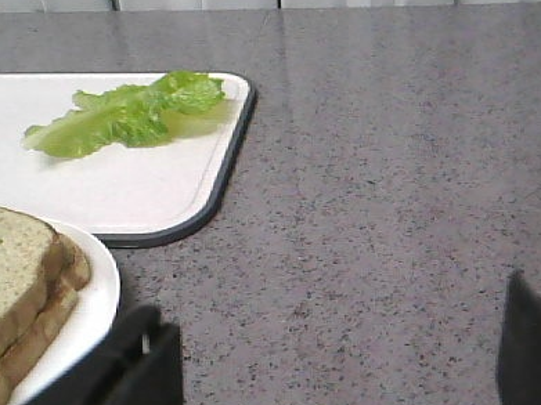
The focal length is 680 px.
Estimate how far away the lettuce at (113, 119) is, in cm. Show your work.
True size ≈ 15.3 cm
Endpoints: (24, 138), (223, 96)
Size in pixels = √((223 − 24)² + (138 − 96)²) = 203 px
Distance = focal length × true size / size in pixels = 680 × 15.3 / 203 = 51.3 cm
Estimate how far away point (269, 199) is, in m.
0.476
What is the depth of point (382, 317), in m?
0.375
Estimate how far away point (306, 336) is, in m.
0.366
